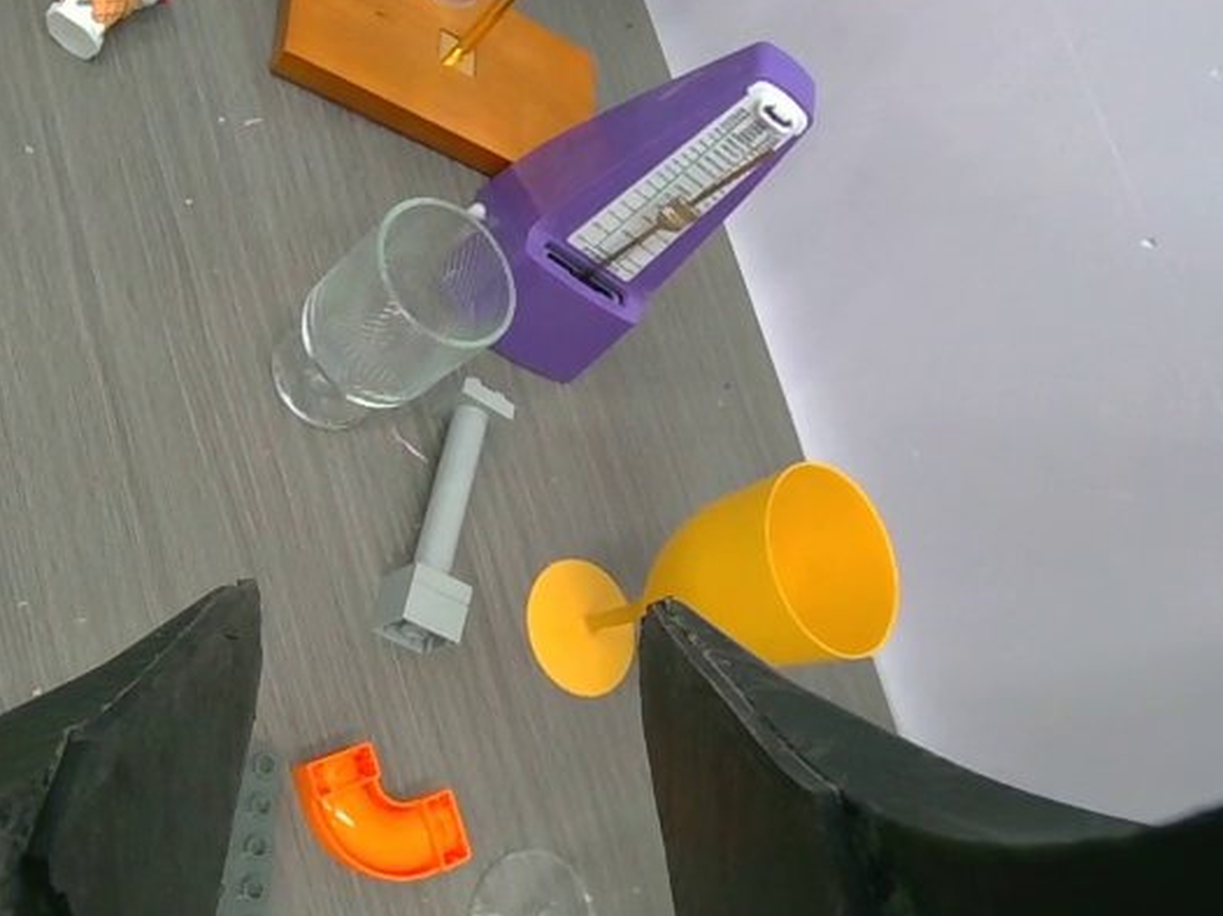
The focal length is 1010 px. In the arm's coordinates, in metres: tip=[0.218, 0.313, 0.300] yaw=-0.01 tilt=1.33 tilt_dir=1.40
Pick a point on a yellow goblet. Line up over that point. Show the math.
Yellow goblet: pixel (749, 573)
Going straight down, the gripper lands at: (15, 789)
Offset right in the picture: about 0.229 m
Offset up in the picture: about 0.086 m
Picture right, in the arm's axes = (cos(yaw), sin(yaw)) = (cos(-0.01), sin(-0.01)) = (1.000, -0.010)
Picture up, in the arm's axes = (-sin(yaw), cos(yaw)) = (0.010, 1.000)
Move = offset right * picture right + offset up * picture up = 0.229 * (1.000, -0.010) + 0.086 * (0.010, 1.000) = (0.230, 0.084) m
New position = tip + move = (0.218, 0.313) + (0.230, 0.084) = (0.448, 0.397) m
Distance to move = sqrt(0.230^2 + 0.084^2) = 0.245 m
Lined up before the move (within 0.02 m)? 0.245 >= 0.02, so no
